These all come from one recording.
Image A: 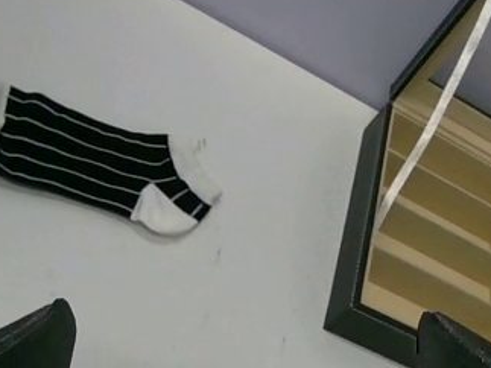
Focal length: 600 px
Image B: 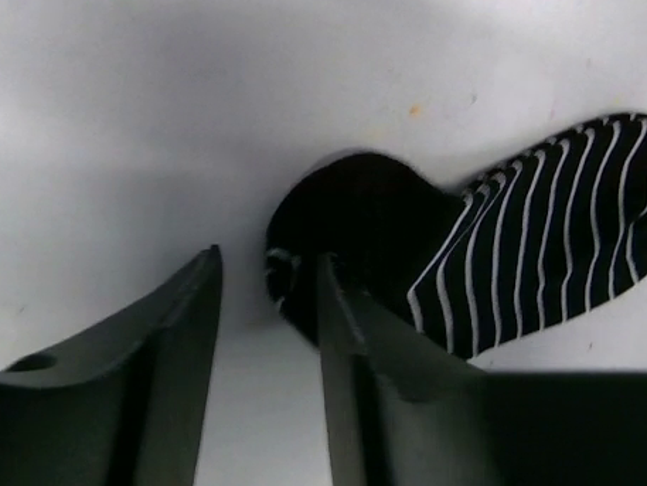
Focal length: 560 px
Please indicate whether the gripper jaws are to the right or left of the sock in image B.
Left
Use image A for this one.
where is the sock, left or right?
Left
